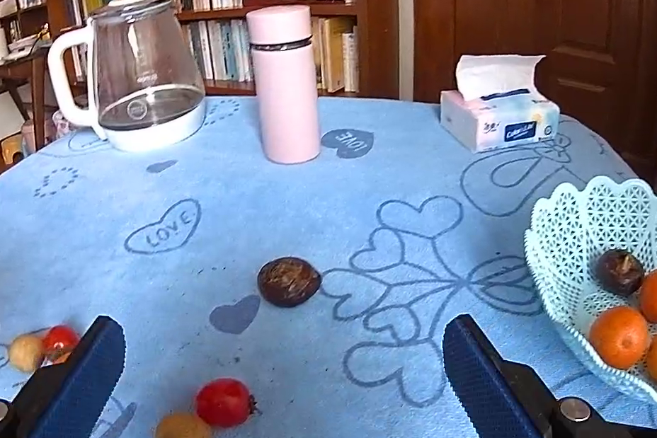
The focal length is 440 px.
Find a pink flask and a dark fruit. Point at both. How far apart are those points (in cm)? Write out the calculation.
Pink flask: pixel (284, 87), depth ~ 42.4 cm
Dark fruit: pixel (288, 281), depth ~ 28.0 cm
Gap across the image ~ 16.7 cm
Depth gap = 42.4 - 28.0 = 14.4 cm
Straight-line distance = sqrt(gap across the image**2 + depth gap**2) = sqrt(16.7**2 + 14.4**2) = 22.1 cm
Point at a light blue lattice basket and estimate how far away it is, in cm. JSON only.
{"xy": [638, 200], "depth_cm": 26.5}
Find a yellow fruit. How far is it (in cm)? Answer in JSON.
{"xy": [183, 437], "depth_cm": 18.6}
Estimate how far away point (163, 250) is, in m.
0.350
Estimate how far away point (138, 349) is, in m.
0.260
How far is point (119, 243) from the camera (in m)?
0.362
